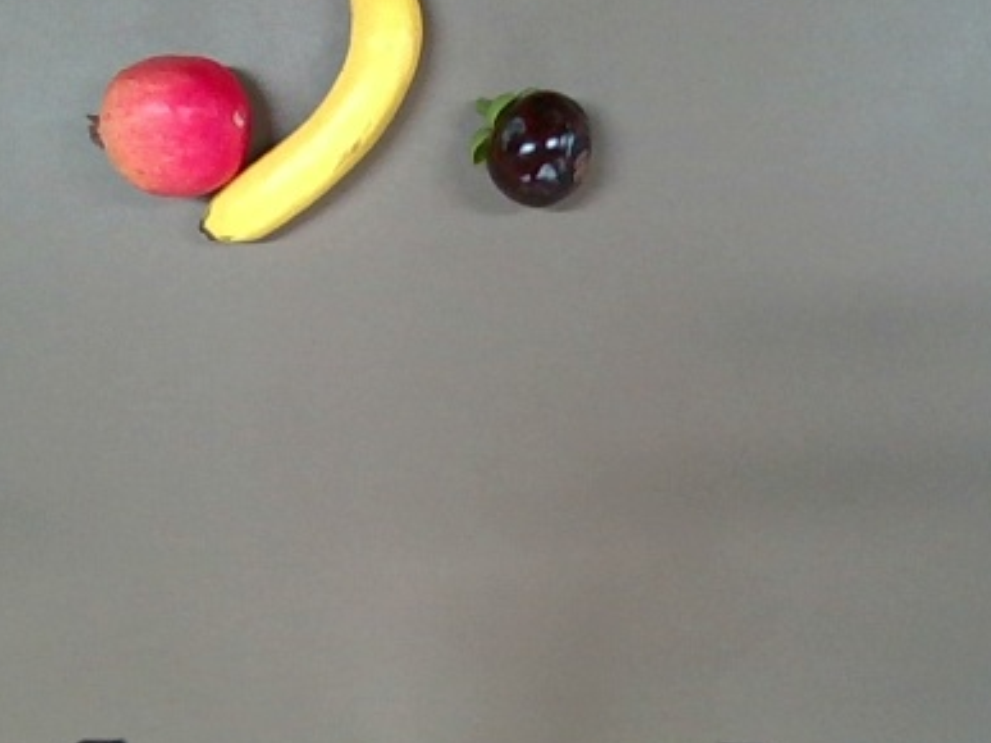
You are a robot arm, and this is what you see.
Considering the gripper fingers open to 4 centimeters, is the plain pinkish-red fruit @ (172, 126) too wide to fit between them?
yes
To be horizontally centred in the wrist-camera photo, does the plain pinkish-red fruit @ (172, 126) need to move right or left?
right
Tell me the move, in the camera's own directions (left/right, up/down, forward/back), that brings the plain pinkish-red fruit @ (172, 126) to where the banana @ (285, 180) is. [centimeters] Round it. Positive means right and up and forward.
(5, -2, 4)
